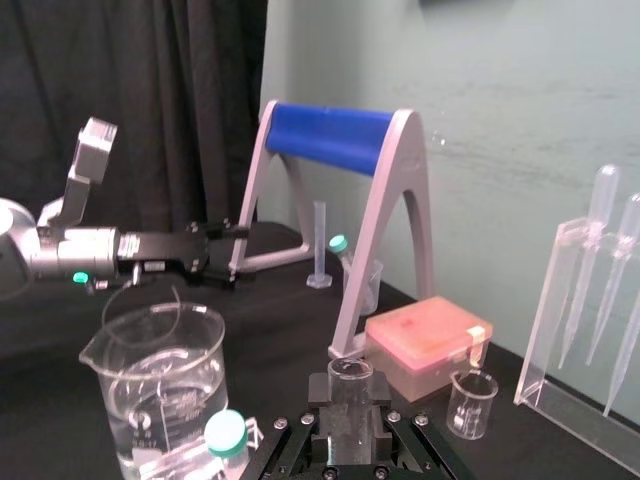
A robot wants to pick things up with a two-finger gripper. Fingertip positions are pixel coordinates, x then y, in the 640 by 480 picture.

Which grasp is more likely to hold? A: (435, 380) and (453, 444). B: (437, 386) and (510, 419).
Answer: B

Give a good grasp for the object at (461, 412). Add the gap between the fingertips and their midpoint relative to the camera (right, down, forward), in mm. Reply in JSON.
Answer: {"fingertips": [[436, 396], [504, 418]], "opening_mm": 61, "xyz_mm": [134, 149, 362]}

